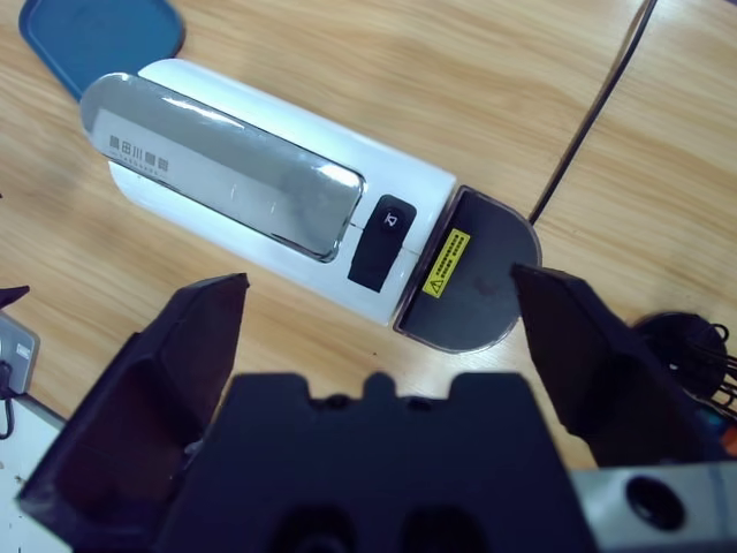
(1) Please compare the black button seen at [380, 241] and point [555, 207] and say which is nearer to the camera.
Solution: the black button seen at [380, 241]
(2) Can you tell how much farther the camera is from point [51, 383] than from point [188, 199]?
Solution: roughly 29.2 centimeters
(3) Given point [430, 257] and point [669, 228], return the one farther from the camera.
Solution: point [669, 228]
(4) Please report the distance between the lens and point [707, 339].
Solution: roughly 34.4 centimeters
